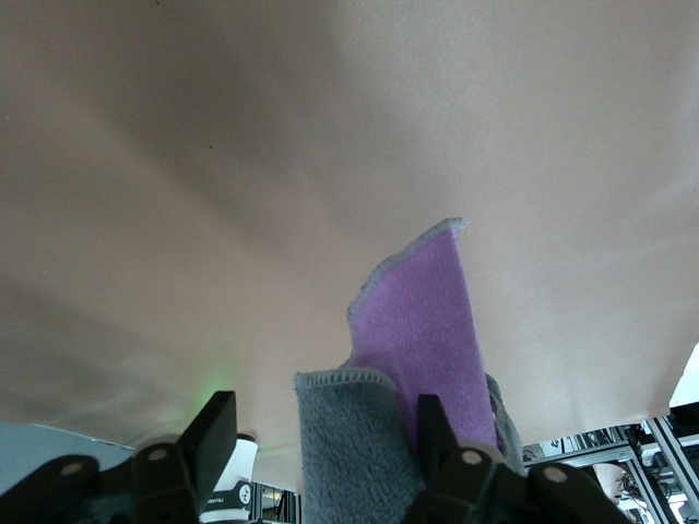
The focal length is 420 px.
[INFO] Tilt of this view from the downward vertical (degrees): 51
